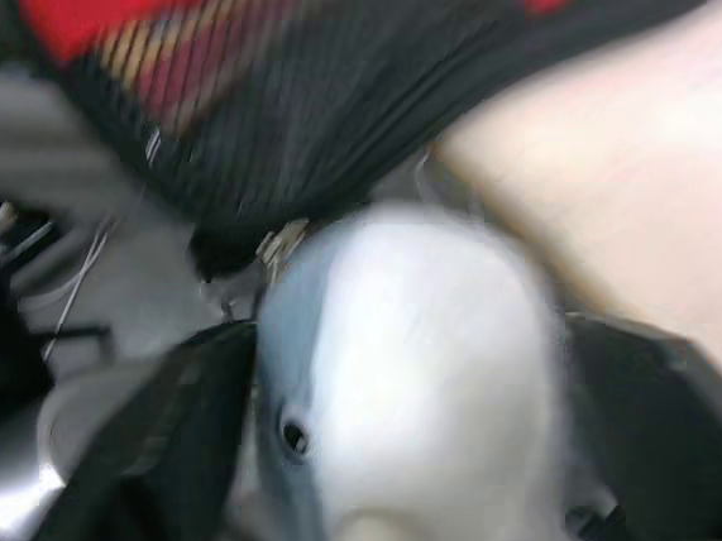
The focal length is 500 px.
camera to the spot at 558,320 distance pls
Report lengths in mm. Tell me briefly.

The spot at 558,320 lies at roughly 104 millimeters from the camera.

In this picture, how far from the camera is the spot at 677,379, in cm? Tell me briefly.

From the viewpoint of this photo, the spot at 677,379 is 7.1 centimeters away.

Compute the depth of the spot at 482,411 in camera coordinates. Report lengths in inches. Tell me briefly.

The spot at 482,411 appears at a camera distance of 3.4 inches.

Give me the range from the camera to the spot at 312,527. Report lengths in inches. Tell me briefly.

Relative to the camera, the spot at 312,527 sits at a depth of 3.3 inches.

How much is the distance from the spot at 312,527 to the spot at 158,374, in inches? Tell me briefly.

Between the spot at 312,527 and the spot at 158,374, the distance is 1.4 inches.

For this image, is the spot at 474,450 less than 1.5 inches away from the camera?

no

